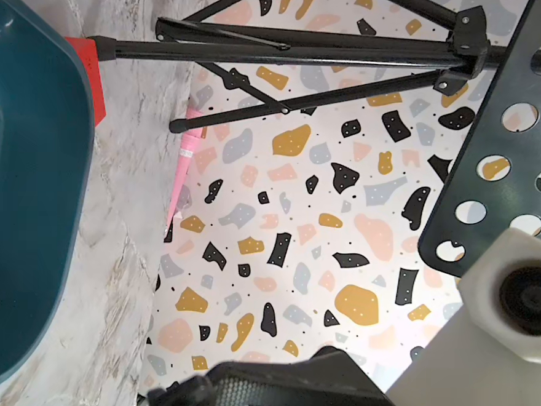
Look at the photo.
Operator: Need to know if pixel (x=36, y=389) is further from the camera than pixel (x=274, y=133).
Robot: no
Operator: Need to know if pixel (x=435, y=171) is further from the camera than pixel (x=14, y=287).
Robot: yes
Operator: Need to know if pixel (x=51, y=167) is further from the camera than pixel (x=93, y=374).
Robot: no
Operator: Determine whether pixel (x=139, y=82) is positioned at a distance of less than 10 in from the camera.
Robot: no
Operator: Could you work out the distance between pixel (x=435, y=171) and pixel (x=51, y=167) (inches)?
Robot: 21.5 in
